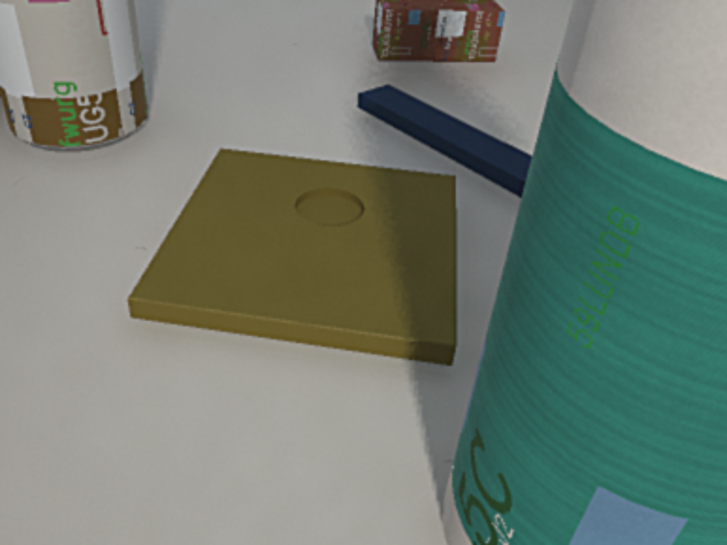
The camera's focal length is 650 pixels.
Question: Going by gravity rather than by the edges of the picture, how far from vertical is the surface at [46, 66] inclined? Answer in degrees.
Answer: ~0°

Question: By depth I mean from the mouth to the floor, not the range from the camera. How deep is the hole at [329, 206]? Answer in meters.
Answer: ~0.004 m

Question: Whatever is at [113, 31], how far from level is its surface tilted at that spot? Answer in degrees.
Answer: ~90°

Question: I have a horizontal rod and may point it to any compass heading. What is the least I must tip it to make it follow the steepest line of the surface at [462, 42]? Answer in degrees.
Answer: ~90°

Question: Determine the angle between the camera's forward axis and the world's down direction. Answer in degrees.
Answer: ~51°

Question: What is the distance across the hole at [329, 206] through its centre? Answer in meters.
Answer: ~0.028 m

